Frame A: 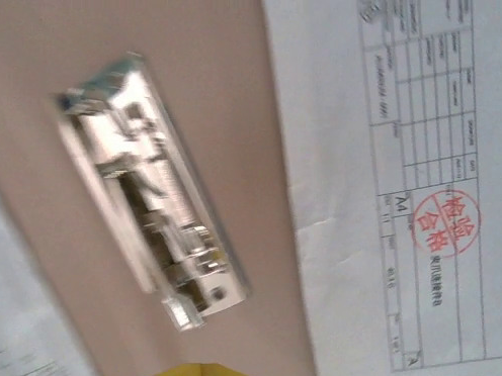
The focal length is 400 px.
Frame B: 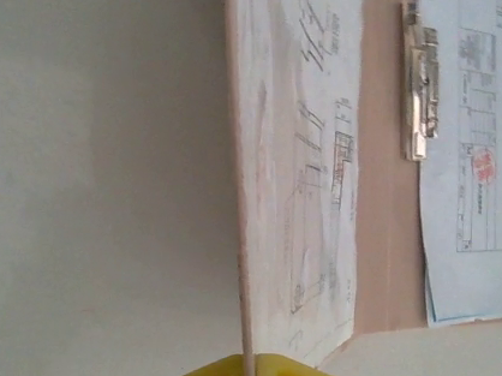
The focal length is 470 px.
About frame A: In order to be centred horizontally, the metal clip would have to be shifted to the right.
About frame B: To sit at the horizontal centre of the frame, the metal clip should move left.
